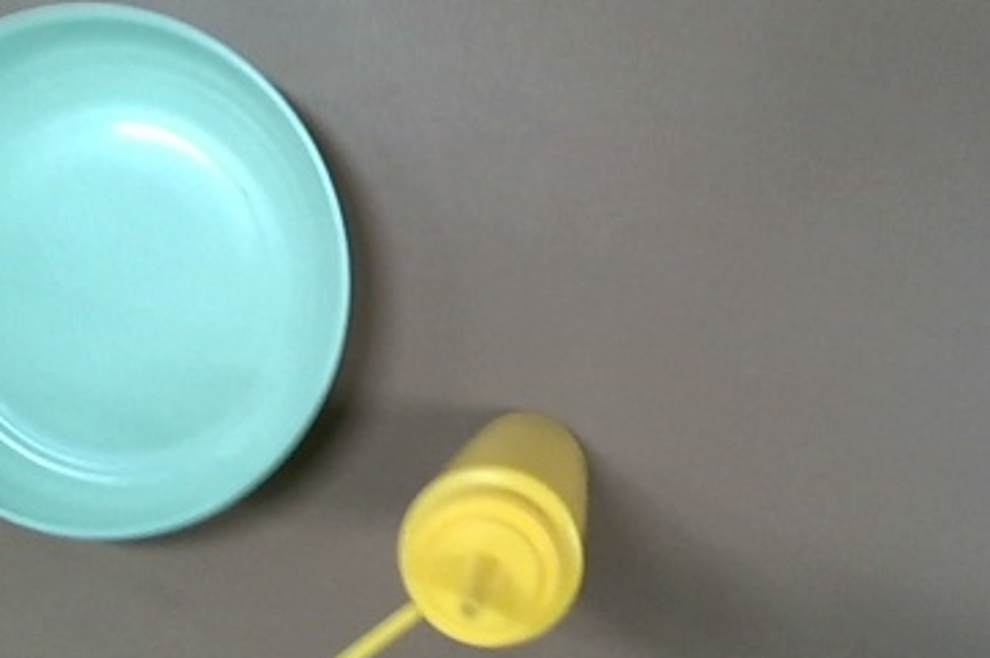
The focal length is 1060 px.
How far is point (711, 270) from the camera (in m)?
0.400
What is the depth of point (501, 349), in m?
0.408
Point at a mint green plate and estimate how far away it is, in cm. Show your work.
Position in the image: (93, 256)
Edge pixels: (93, 6), (93, 537)
Size in pixels = 537 − 6 = 531 px
Physical size ≈ 19.8 cm
Depth = focal length × physical size / size in pixels = 1060 × 19.8 / 531 = 39.5 cm
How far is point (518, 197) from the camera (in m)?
0.404
